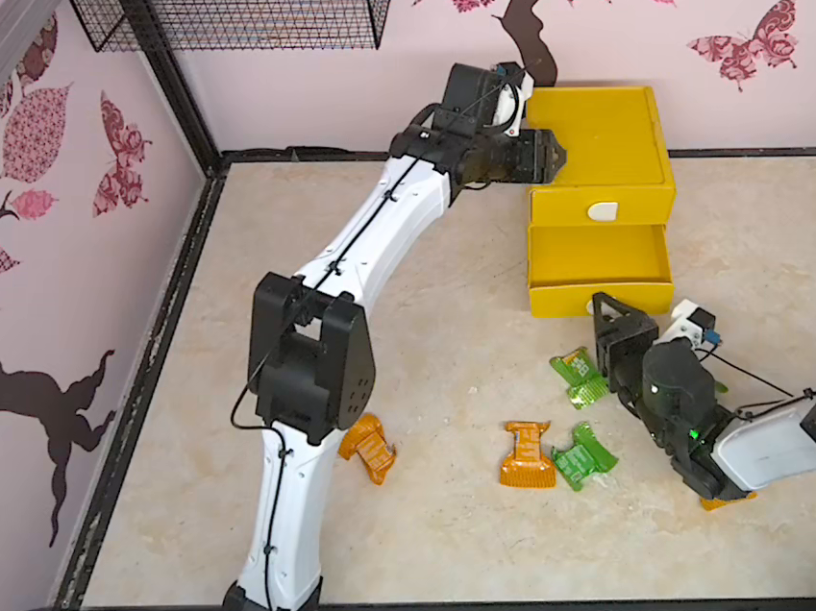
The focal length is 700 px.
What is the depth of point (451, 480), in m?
0.877
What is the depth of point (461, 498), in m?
0.864
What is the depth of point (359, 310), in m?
0.554
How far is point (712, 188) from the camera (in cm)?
118.8
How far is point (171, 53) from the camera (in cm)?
110.1
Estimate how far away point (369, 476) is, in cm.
86.9
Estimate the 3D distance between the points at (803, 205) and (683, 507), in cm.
57.0
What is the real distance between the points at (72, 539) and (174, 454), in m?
0.155
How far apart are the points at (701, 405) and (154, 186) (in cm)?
85.4
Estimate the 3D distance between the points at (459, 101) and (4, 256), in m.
0.539
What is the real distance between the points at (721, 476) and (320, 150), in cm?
87.0
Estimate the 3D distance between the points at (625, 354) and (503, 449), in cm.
21.7
